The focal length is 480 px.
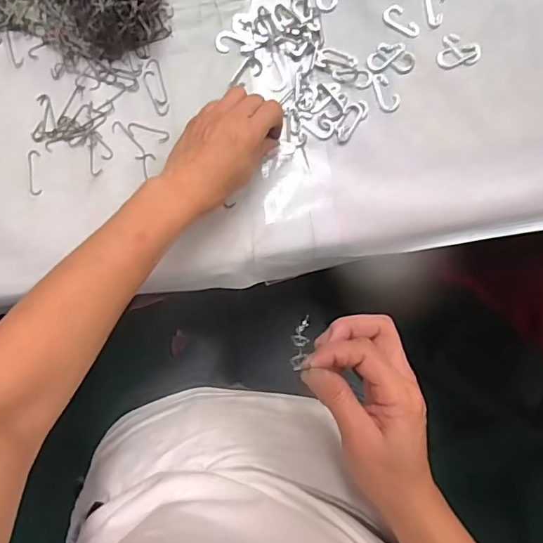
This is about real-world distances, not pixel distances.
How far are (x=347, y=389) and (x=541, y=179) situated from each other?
1.007ft

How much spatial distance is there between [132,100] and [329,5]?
8.10 inches

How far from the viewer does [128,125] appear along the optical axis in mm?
446

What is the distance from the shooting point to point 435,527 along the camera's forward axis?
310 mm

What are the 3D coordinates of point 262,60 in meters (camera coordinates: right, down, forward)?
(-0.012, -0.200, 0.454)

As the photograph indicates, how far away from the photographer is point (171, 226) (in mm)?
357

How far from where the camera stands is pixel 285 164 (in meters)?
0.461

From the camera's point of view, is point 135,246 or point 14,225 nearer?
point 135,246

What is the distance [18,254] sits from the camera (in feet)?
1.441

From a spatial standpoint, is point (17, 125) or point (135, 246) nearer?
point (135, 246)

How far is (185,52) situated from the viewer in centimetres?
44.6

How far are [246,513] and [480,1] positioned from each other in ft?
1.583

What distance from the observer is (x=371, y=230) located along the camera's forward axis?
1.553ft

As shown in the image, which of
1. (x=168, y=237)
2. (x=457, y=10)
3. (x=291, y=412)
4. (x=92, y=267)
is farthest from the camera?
(x=457, y=10)

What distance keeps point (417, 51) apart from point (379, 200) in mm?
143

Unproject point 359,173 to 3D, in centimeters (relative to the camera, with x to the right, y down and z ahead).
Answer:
(7.9, -9.3, 46.8)

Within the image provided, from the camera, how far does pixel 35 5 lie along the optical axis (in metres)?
0.430

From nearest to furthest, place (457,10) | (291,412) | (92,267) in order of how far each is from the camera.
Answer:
(92,267)
(291,412)
(457,10)

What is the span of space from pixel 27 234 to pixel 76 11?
0.210m

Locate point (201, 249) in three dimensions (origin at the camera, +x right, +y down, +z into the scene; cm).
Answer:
(-7.0, -2.1, 46.2)

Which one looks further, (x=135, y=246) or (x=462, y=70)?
(x=462, y=70)

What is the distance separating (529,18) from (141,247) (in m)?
0.419

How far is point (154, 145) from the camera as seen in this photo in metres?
0.449
